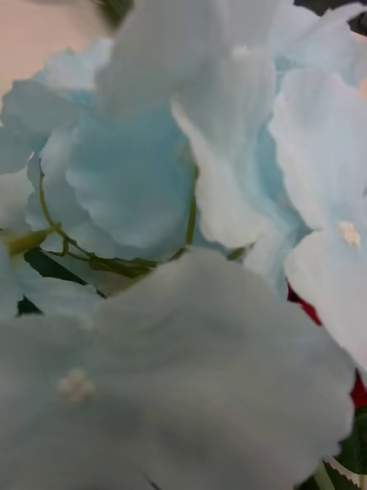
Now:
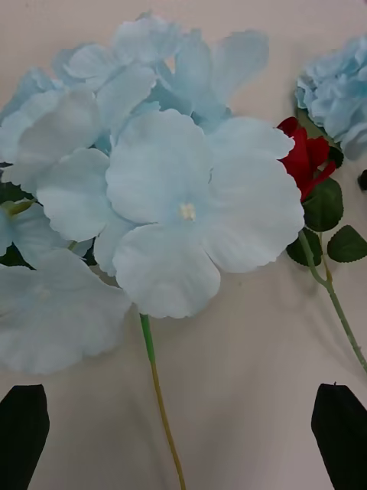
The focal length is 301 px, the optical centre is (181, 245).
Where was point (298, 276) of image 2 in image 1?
out of view
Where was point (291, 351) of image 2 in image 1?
out of view
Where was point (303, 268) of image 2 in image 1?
out of view
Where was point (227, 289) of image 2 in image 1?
out of view
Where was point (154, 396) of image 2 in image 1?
out of view
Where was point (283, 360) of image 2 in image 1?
out of view
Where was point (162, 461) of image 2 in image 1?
out of view
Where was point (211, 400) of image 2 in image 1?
out of view
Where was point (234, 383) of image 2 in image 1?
out of view
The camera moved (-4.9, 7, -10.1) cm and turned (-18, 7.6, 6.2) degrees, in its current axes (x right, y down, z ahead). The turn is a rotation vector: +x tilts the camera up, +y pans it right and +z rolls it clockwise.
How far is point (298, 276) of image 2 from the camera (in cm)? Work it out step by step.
Same point in image 1: out of view, so can't triangulate
Depth ≈ 28.0 cm
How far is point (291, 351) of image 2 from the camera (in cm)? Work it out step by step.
Same point in image 1: out of view, so can't triangulate
Depth ≈ 25.7 cm
